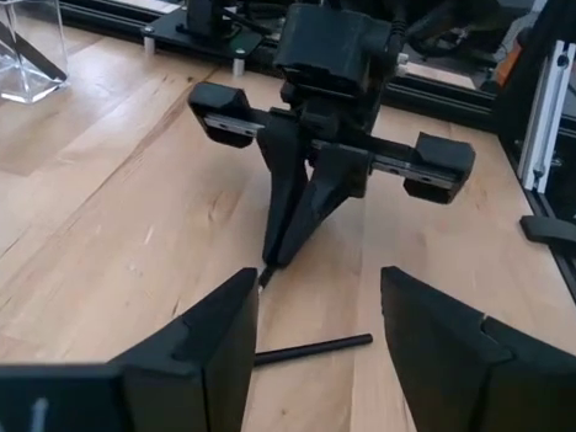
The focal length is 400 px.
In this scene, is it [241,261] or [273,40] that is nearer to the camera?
[241,261]

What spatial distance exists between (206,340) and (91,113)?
0.333 meters

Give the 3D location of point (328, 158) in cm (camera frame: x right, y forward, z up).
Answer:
(2.4, 24.0, 3.5)

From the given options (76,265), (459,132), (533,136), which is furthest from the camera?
(459,132)

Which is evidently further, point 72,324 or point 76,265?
point 76,265

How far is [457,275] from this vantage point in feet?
0.892

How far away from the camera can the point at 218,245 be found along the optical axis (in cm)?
25.2

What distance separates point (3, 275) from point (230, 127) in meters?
0.159

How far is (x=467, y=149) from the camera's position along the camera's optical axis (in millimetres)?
231

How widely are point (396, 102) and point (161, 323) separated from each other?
0.370 meters

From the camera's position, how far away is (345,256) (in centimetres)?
26.5

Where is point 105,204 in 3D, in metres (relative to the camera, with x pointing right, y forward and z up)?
(-0.120, 0.260, 0.007)

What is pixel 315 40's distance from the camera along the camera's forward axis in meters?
0.202

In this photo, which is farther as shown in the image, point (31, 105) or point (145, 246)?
point (31, 105)

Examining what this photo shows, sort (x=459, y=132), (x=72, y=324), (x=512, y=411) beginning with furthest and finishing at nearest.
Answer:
(x=459, y=132)
(x=72, y=324)
(x=512, y=411)

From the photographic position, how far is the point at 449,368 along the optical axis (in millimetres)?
71

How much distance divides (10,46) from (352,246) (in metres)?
0.308

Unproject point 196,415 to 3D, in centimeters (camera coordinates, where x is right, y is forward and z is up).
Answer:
(-1.3, 5.5, -2.8)

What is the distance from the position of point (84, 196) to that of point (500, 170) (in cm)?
37.6

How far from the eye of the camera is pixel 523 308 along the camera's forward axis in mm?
260

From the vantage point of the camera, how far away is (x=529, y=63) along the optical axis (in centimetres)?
41.2

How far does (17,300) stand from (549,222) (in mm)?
376

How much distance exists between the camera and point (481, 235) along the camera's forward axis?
31.2cm
